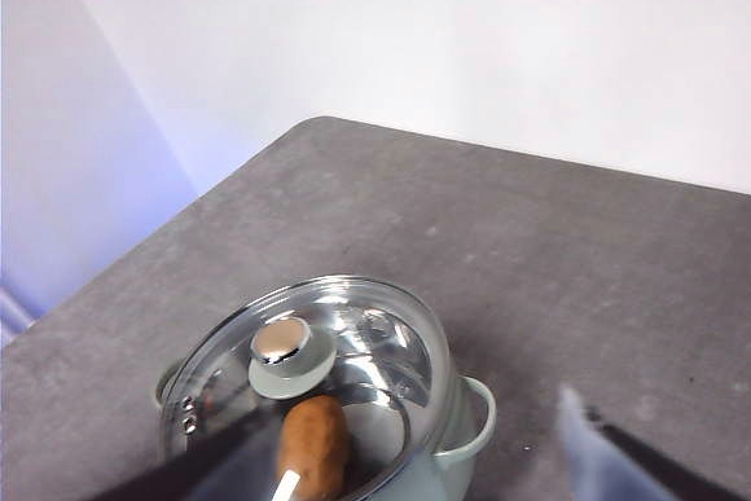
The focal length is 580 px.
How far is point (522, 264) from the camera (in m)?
0.701
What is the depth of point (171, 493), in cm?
8.8
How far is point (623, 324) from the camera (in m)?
0.610
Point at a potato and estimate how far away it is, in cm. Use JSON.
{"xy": [315, 451], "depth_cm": 46.4}
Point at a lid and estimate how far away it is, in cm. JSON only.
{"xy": [352, 343], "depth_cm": 56.3}
